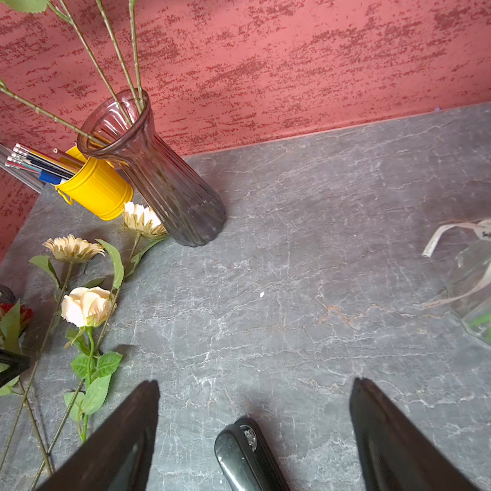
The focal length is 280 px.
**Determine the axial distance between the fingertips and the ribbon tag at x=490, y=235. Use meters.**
roughly 0.136 m

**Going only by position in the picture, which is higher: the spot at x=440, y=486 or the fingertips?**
the fingertips

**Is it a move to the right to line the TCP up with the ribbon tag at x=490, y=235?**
yes

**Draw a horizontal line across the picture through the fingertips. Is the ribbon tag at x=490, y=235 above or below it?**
above

